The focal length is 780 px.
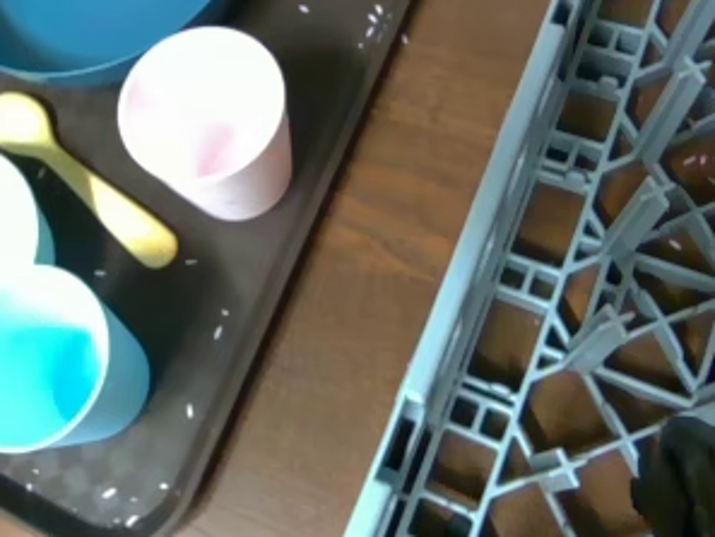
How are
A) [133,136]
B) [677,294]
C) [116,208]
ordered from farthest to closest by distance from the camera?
1. [116,208]
2. [677,294]
3. [133,136]

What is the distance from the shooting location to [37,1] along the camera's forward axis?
46.0cm

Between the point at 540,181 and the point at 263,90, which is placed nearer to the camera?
the point at 263,90

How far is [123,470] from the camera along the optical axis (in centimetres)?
37.9

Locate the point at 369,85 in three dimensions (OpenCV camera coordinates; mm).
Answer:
(6, -99, 421)

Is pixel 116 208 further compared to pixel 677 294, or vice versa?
pixel 116 208

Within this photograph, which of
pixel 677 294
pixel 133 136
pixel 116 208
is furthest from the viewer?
pixel 116 208

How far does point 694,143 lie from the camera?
1.297 ft

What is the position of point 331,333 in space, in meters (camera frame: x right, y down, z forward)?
(-0.014, 0.032, 0.393)

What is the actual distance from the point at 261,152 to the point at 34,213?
0.129 metres

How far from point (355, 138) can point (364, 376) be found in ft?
0.416

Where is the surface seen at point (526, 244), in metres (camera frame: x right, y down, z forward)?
(0.079, -0.012, 0.389)

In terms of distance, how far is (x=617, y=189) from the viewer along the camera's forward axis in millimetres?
391

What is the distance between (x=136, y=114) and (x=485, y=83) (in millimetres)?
188

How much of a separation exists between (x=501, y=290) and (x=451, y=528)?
0.352 ft

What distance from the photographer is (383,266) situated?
15.74 inches

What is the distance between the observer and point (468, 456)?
36.2 cm

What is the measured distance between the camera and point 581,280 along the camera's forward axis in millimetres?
377

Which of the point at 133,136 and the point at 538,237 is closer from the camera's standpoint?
the point at 133,136

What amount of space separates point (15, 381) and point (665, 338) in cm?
28.8

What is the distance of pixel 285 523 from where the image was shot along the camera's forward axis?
37.0cm

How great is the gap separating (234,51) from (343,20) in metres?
0.111

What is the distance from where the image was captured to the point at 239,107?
14.48 inches
